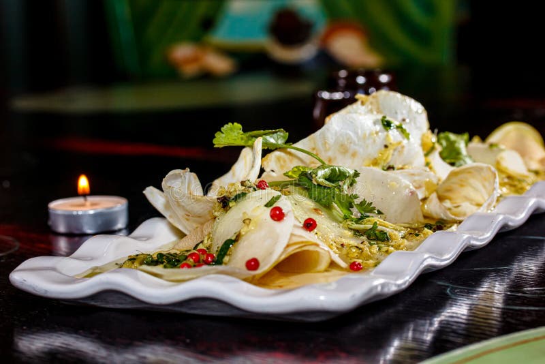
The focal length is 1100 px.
The cilantro leaf at column 249, row 138 length in cm? Round it. Digits only. 5
Measure longest side of the white vegetable slice at column 361, row 136. I need it in cm. Round it. Digits only. 8
For my lab report, what is the width of the tea light candle in cm? Round it. Digits only. 4
Could you estimate how far the cilantro leaf at column 249, row 138 is from the camera in cm? Round it. Digits only. 48
Estimate how far from the lens the curled vegetable slice at column 464, row 193 is. I need it in cm. Round it. Digits only. 51
